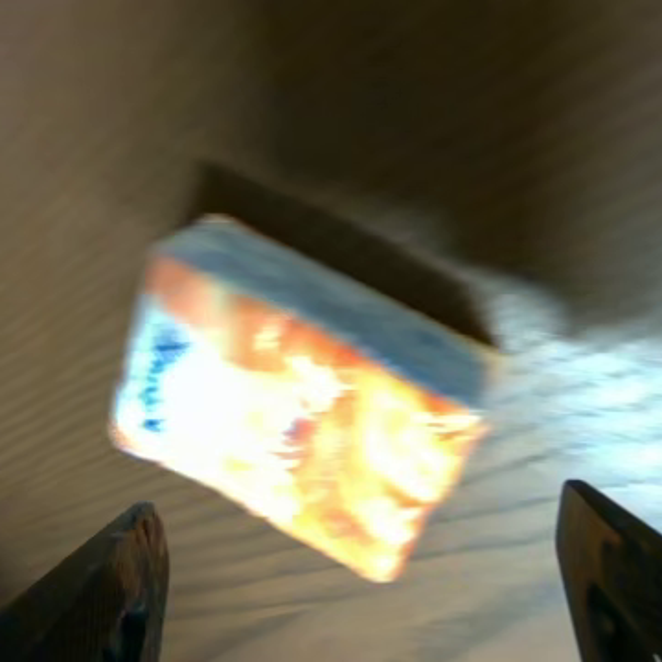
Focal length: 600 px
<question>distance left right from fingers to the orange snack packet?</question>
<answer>It comes to 0.9 cm left.</answer>
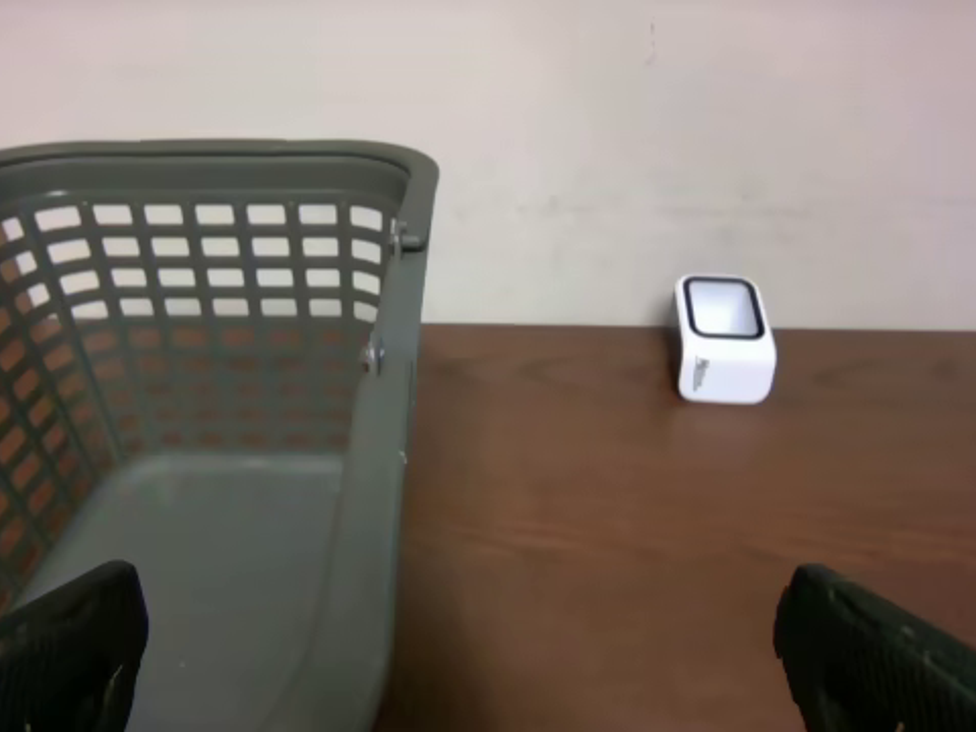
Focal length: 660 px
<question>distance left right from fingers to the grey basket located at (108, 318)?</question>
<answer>It comes to 24.0 cm left.</answer>
